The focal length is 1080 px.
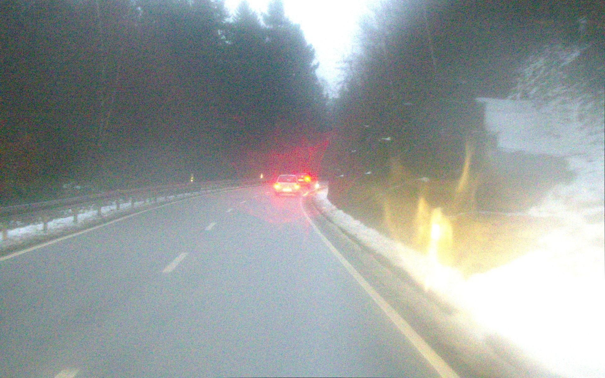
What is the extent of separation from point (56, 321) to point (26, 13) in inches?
1279

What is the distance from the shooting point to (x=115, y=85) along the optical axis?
5594 cm

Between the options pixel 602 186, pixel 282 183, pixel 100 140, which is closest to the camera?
pixel 602 186

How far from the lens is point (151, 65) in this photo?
57.9 metres

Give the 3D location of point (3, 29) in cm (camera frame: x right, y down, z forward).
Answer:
(-994, -519, 3618)

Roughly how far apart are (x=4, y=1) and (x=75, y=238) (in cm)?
2019

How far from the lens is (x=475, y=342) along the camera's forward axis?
33.0 feet

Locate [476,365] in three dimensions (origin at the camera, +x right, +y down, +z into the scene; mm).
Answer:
(1451, 1478, 8915)

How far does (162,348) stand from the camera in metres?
9.43

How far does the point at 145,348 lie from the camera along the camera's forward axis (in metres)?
9.42

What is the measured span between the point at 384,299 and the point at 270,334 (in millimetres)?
3524

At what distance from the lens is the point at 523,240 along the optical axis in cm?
1373

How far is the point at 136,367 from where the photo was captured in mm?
8437

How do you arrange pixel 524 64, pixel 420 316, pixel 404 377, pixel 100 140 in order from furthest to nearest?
pixel 100 140 > pixel 524 64 > pixel 420 316 > pixel 404 377

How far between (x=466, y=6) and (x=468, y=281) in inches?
1138

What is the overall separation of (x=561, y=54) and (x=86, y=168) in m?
26.8

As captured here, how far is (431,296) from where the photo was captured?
14.4m

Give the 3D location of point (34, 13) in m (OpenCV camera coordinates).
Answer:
(-10.29, -6.58, 41.74)

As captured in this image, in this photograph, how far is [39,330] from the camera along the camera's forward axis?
33.8 feet

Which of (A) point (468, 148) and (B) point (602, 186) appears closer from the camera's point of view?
(B) point (602, 186)

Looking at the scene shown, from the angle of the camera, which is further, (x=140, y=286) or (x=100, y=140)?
(x=100, y=140)

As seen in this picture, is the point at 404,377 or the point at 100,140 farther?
the point at 100,140

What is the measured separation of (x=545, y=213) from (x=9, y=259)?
30.0 ft
